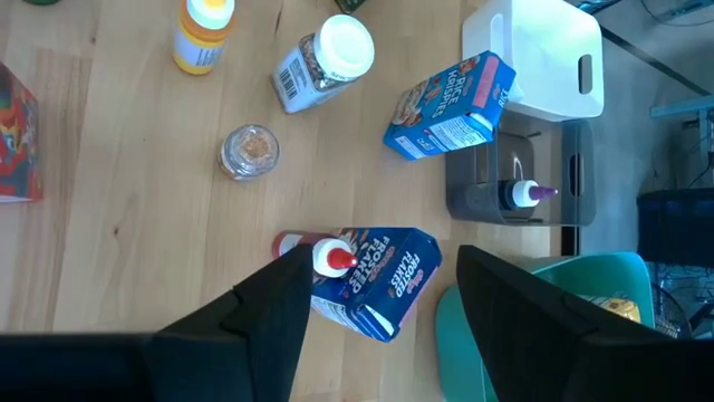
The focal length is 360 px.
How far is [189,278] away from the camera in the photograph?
0.297 meters

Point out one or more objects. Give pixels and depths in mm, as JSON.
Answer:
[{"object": "red-capped bottle", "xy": [324, 259], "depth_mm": 256}]

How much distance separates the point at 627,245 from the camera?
2.464 metres

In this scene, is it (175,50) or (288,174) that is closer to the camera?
(175,50)

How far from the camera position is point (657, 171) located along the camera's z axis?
2754 mm

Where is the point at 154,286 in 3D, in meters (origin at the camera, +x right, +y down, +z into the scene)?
(-0.159, 0.068, 0.284)

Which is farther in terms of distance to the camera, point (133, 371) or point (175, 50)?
point (175, 50)

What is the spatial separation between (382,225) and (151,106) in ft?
0.797

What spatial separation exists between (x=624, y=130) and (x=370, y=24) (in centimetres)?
283.4

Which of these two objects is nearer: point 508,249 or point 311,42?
point 311,42

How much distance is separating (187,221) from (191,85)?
0.115m

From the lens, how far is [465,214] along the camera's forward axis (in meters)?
0.427

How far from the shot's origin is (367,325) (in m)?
0.245

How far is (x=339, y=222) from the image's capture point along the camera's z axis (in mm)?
371

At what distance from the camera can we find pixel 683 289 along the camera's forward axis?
269.5cm

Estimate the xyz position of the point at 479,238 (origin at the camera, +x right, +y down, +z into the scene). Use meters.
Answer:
(0.160, 0.051, 0.474)

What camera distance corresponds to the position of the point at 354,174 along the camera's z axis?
38.3cm

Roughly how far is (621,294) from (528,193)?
23.8 centimetres
